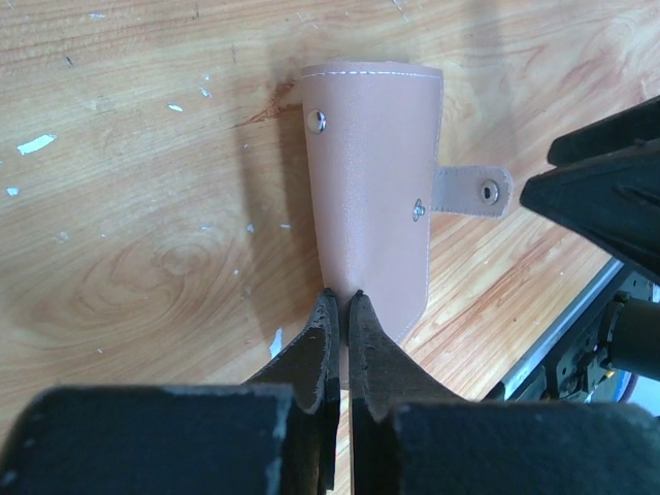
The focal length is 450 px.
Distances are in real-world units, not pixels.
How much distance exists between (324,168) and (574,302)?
287 millimetres

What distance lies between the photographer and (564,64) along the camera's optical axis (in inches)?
10.85

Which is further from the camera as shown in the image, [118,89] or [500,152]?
[500,152]

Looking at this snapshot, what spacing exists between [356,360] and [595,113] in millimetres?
314

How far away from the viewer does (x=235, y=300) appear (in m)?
0.158

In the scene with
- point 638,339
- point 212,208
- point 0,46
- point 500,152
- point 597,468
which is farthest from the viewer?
point 638,339

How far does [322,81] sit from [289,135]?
1.50 inches

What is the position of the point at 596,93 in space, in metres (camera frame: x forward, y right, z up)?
(0.309, 0.191, 0.111)

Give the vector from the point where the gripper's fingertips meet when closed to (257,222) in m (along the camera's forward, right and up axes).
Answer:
(0.010, -0.031, 0.028)

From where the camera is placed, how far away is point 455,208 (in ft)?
0.599

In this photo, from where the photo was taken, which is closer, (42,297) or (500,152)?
(42,297)

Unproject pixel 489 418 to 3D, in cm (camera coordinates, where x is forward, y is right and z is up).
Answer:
(3.3, 1.2, -1.3)

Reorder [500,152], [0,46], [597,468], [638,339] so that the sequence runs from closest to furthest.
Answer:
[597,468] < [0,46] < [500,152] < [638,339]

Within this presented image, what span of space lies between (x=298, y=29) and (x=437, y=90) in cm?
5.4

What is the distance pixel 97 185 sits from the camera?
0.127 meters

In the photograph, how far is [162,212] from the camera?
13.9 centimetres

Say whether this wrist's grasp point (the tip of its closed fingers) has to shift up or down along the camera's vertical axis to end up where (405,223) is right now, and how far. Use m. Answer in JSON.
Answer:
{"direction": "up", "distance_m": 0.028}

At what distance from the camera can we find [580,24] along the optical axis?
0.920 feet

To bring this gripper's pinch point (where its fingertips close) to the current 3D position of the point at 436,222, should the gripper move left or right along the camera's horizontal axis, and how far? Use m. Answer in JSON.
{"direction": "right", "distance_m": 0.048}

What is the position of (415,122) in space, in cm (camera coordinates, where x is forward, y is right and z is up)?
(15.2, 2.9, 4.3)

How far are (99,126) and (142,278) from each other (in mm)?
45

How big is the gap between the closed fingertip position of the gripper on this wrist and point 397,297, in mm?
28

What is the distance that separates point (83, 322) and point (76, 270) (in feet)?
0.050

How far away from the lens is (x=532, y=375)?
312 millimetres

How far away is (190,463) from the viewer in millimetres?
31

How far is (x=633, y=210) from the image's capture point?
15.1 cm

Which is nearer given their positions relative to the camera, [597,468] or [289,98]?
[597,468]
